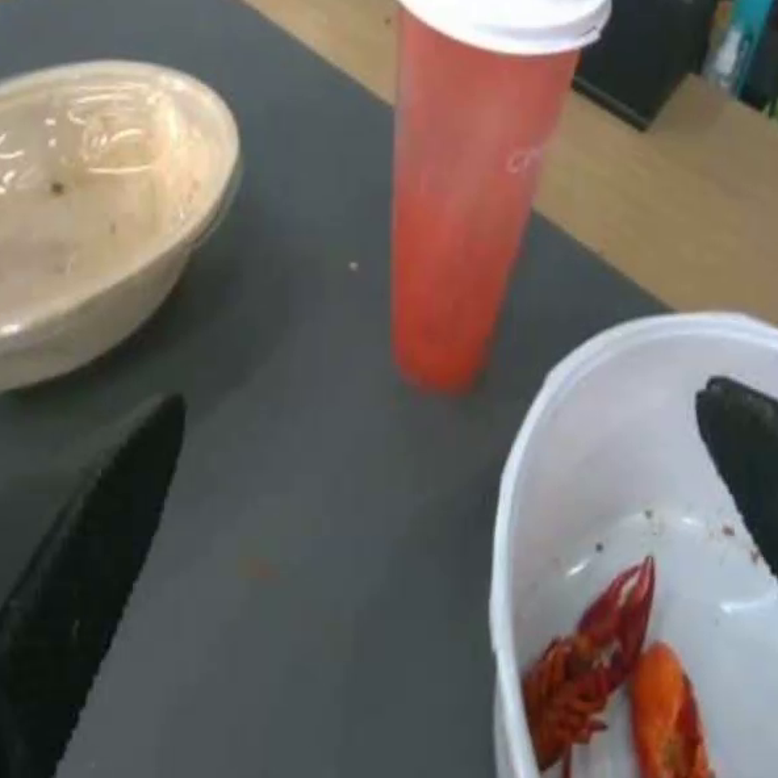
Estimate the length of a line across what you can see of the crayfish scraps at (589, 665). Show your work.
Real size ≈ 3.5 cm
Opposite edges: (549, 644), (625, 684)
Size in the image = √((625 − 549)² + (684 − 644)²) = 86 px
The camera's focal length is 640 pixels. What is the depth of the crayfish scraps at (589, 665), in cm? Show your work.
Distance = focal length × real size ÷ size in the image = 640 × 3.5 ÷ 86 = 26.0 cm
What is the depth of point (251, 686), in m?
0.272
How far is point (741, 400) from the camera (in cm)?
10.8
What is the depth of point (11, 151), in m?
0.362
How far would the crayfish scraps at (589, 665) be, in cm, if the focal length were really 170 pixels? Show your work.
Distance = focal length × real size ÷ size in the image = 170 × 3.5 ÷ 86 = 6.9 cm
